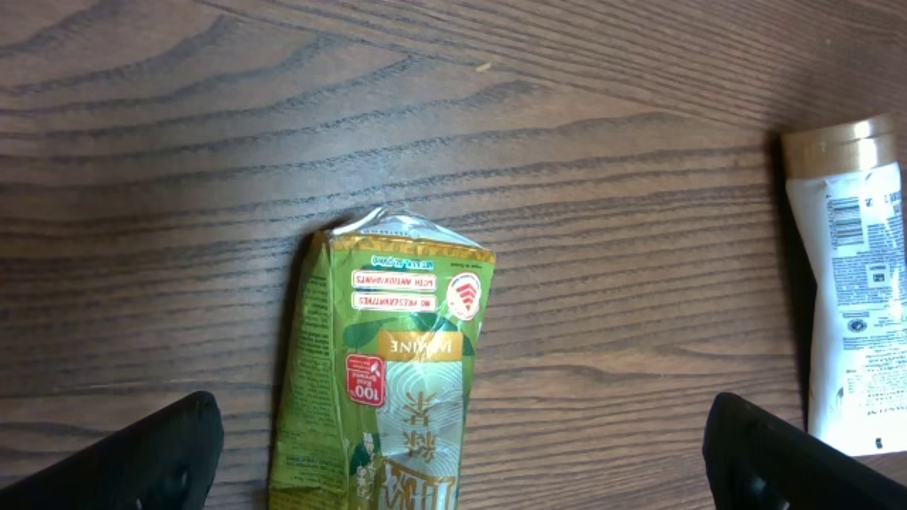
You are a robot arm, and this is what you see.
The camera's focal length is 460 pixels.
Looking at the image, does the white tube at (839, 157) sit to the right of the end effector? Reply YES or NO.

YES

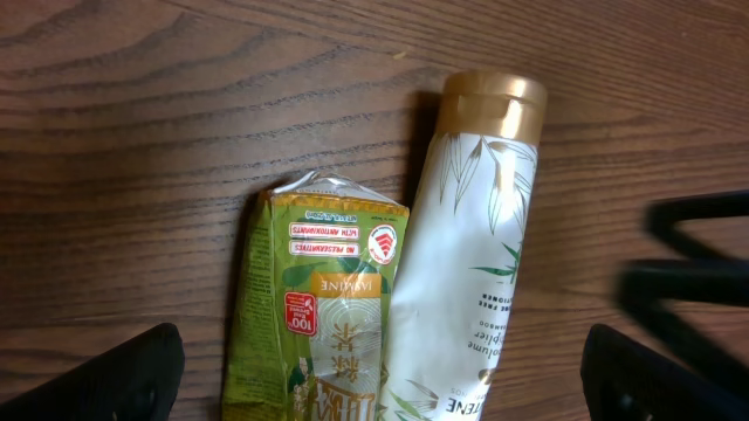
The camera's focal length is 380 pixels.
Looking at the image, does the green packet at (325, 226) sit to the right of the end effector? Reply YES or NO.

NO

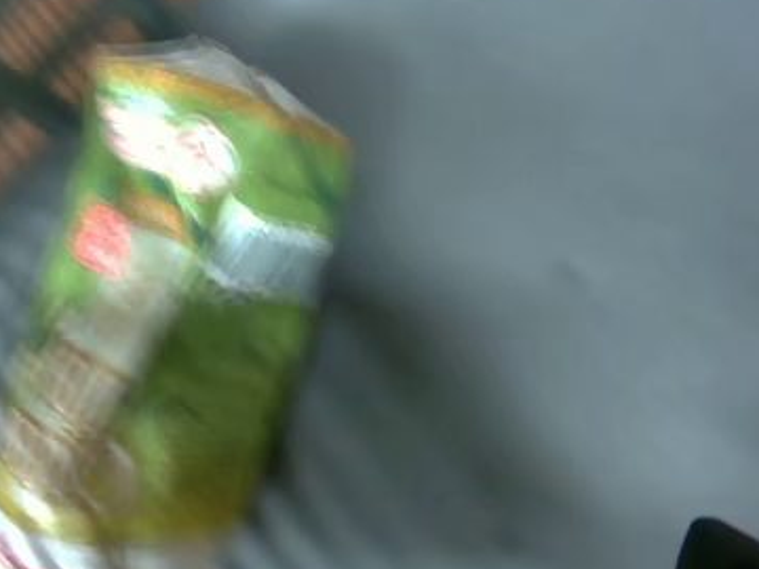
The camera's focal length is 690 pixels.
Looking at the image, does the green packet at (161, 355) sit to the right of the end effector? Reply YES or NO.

NO

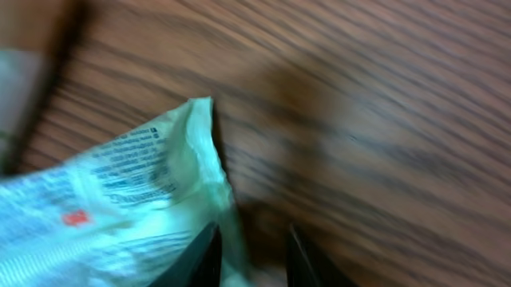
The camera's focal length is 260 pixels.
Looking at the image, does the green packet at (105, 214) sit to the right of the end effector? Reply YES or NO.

NO

